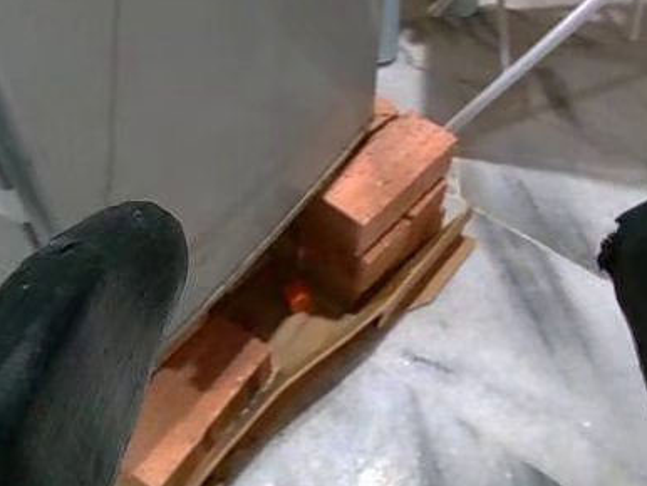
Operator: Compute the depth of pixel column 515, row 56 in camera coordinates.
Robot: 131.8 centimeters.
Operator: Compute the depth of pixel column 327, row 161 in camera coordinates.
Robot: 80.2 centimeters.
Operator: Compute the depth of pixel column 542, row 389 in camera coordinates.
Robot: 89.9 centimeters.
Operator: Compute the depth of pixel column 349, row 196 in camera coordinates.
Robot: 82.9 centimeters.
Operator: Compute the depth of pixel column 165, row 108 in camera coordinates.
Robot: 49.0 centimeters.
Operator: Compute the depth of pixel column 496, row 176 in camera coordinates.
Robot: 111.7 centimeters.
